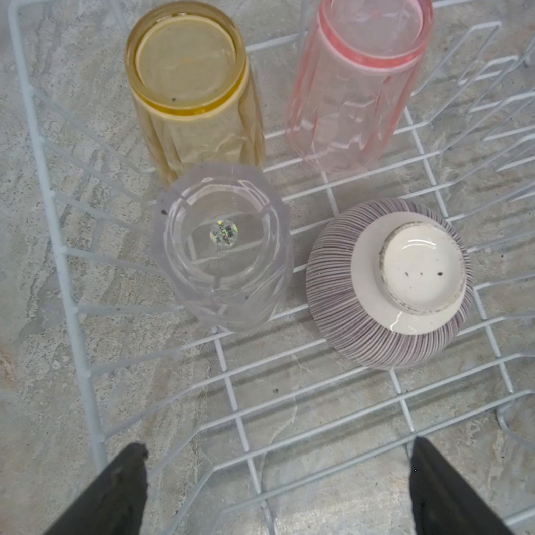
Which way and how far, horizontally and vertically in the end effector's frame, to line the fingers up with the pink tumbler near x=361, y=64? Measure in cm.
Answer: The gripper should go 5.0 centimetres right and 9.6 centimetres up.
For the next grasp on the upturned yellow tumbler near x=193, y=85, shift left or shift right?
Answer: Left!
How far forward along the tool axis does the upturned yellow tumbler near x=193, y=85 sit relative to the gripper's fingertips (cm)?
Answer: Around 12.9 centimetres forward.
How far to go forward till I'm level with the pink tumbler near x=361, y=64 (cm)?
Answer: Around 14.3 centimetres to go.
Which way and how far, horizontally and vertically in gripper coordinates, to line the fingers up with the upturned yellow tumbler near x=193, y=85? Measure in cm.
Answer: Move 3.7 centimetres left and 8.7 centimetres up.
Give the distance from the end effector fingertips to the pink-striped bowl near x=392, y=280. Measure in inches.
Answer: 4.9 inches, roughly.
